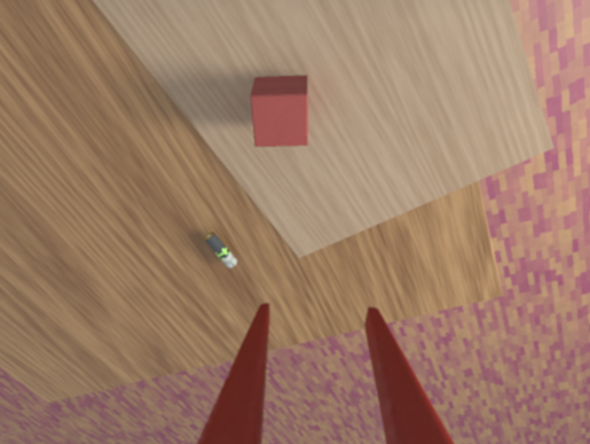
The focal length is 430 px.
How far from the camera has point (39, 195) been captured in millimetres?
473

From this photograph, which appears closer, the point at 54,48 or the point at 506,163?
the point at 54,48

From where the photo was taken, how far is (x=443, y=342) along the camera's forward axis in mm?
1931

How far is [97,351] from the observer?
2.139ft

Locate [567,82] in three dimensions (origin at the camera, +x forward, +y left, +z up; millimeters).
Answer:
(1221, -753, 388)

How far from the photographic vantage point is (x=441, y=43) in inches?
14.51

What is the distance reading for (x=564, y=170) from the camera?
1393 millimetres

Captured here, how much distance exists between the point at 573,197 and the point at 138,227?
4.789 ft

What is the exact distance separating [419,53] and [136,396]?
2385 mm

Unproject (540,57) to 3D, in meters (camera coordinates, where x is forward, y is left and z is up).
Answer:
(1.181, -0.658, 0.442)

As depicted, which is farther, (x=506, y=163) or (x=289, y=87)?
(x=506, y=163)

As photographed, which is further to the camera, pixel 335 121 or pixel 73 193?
pixel 73 193

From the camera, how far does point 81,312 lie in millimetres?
596

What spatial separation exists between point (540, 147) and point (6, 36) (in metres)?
0.509

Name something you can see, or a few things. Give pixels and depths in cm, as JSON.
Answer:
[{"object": "block", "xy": [280, 110], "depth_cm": 35.6}, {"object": "battery", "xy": [220, 249], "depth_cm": 50.1}]

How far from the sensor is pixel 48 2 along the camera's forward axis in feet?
1.150

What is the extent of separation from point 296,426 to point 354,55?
2.410m

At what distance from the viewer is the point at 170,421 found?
7.954 ft
